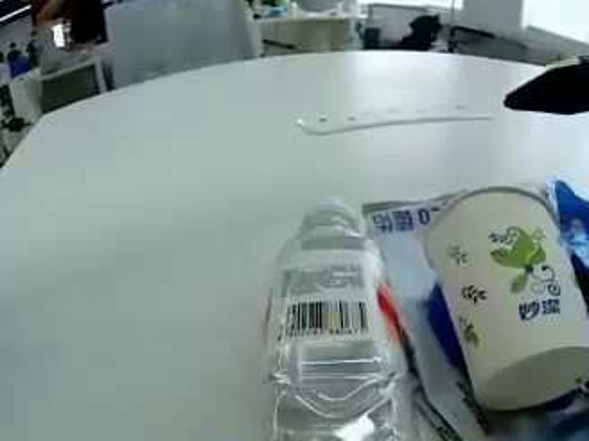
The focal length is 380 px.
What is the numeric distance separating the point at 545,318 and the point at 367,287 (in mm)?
67

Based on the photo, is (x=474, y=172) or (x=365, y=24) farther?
(x=365, y=24)

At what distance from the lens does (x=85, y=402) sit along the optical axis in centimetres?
15.8

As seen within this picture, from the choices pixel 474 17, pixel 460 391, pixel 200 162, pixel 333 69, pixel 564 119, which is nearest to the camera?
pixel 460 391

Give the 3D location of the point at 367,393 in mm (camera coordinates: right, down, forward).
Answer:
(23, 54, 110)

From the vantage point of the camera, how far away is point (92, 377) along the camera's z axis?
0.171 meters

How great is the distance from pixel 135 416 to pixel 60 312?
10.7 centimetres

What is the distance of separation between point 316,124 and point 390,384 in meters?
0.381

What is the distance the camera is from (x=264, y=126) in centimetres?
45.9

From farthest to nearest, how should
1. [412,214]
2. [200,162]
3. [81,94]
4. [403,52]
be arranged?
[81,94]
[403,52]
[200,162]
[412,214]

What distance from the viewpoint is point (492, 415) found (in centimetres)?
13.1

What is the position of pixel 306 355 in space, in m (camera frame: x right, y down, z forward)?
(0.004, 0.045, 0.121)

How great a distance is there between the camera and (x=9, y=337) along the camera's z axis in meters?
0.196

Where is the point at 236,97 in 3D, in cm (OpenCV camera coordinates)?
(-9.5, -20.2, 59.3)

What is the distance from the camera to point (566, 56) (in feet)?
6.271

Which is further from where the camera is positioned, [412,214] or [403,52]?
[403,52]

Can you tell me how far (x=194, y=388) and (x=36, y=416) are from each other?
0.315ft

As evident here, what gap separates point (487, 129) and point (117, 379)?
49.8 cm

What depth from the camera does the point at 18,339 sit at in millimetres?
195

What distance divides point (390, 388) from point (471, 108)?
54.5 cm

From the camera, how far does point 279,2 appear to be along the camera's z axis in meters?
3.104

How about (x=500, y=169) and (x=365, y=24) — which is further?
(x=365, y=24)

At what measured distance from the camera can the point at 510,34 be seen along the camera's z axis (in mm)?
2216
